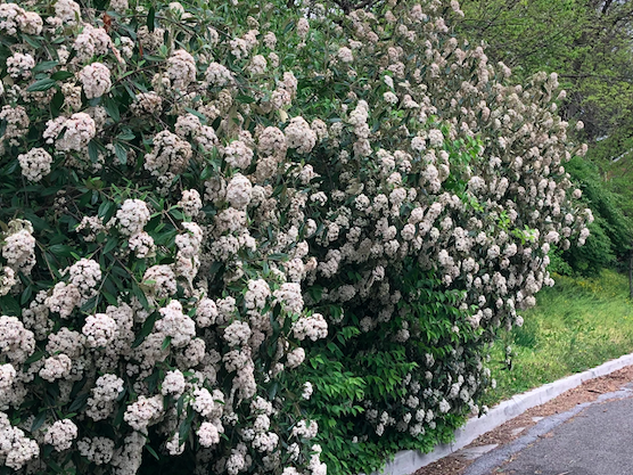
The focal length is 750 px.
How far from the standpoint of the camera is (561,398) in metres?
10.2

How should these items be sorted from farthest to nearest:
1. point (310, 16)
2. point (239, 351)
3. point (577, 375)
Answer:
point (577, 375), point (310, 16), point (239, 351)

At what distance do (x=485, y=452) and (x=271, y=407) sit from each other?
3.83m

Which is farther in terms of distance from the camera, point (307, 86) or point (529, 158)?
point (529, 158)

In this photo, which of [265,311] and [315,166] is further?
[315,166]

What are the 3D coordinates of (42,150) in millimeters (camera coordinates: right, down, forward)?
(-1151, -368, 3236)

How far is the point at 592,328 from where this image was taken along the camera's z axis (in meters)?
15.0

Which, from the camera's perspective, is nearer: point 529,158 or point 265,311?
point 265,311

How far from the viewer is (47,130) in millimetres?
3159

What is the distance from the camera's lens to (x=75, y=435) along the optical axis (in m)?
3.31

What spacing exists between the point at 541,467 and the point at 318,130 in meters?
3.70

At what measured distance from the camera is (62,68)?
336 cm

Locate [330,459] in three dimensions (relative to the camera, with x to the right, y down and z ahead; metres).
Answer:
(0.11, 1.62, 5.58)

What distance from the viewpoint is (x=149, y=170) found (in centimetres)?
365

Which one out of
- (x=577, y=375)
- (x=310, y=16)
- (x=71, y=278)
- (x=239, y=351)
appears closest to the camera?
(x=71, y=278)

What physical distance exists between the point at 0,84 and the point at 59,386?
129 cm

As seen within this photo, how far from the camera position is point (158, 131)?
3.73 metres

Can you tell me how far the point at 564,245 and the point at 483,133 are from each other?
2375mm

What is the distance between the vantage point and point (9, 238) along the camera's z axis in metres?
3.08

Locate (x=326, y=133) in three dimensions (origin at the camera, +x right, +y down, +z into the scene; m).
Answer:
(0.08, -0.78, 5.62)

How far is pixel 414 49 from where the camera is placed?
24.4 feet

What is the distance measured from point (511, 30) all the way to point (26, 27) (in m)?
11.6

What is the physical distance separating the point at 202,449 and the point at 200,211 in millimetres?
1465
